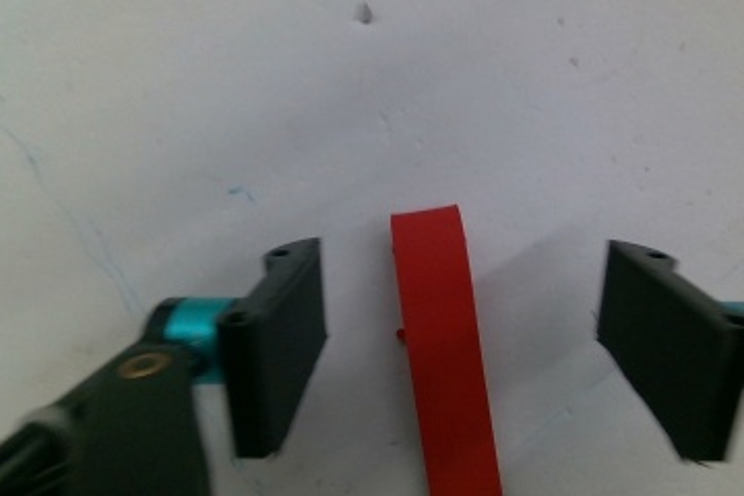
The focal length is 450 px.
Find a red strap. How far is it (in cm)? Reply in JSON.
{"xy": [443, 337], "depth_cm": 9.9}
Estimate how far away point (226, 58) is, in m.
0.118
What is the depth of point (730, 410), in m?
0.065
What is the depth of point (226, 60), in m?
0.118
